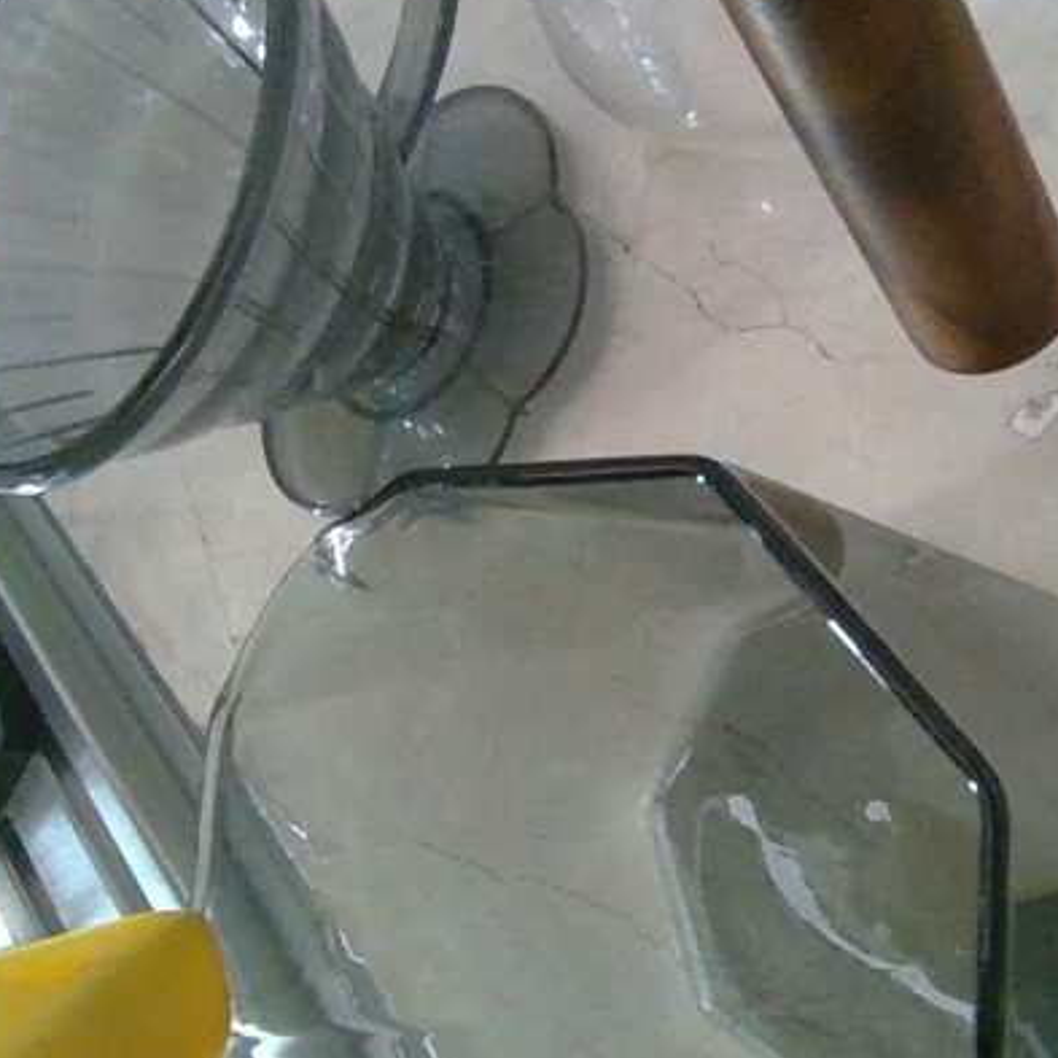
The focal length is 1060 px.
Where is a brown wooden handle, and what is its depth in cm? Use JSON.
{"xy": [889, 130], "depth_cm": 10.8}
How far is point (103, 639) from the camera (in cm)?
27.8
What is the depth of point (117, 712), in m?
0.27
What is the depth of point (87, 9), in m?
0.18
